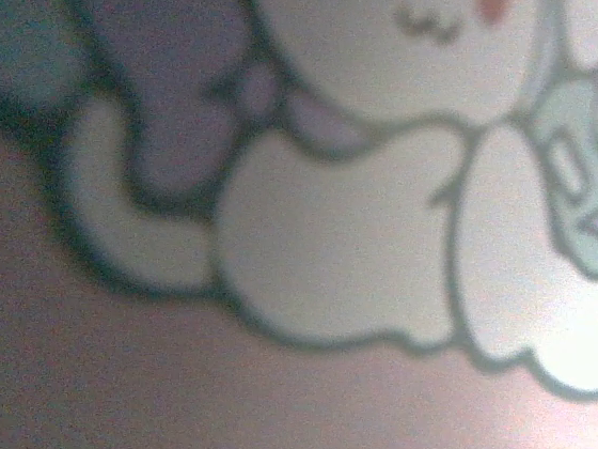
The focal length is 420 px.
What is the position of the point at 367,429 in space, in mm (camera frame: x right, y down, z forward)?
(6, 17, 36)

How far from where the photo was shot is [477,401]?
40 mm

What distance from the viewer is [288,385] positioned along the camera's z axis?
3.4cm

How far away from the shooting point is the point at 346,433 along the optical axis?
0.035m

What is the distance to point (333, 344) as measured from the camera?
0.035 meters

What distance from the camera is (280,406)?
0.033m

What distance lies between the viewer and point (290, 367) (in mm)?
34

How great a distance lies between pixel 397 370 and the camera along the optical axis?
0.037m

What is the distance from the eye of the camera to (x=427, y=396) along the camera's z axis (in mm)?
38

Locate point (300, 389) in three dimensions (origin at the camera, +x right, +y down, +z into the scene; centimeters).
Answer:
(0.0, 1.3, 3.4)

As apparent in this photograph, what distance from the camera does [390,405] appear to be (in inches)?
1.43
